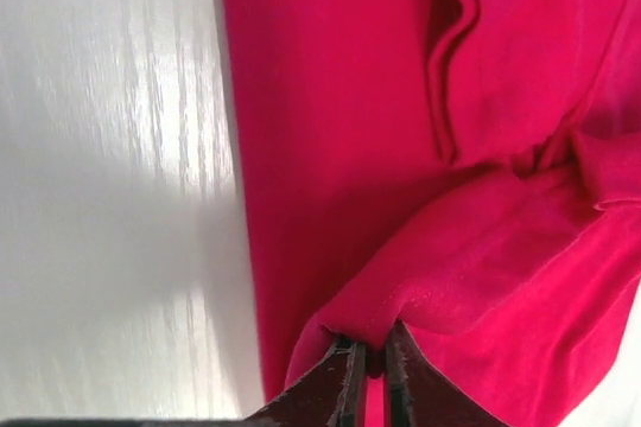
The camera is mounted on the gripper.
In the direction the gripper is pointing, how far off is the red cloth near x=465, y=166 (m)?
0.064 metres

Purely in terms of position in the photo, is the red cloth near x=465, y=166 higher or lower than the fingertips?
Higher

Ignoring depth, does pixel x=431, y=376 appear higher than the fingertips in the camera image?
No

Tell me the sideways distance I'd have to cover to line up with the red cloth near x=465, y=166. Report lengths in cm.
Right 3.2 centimetres

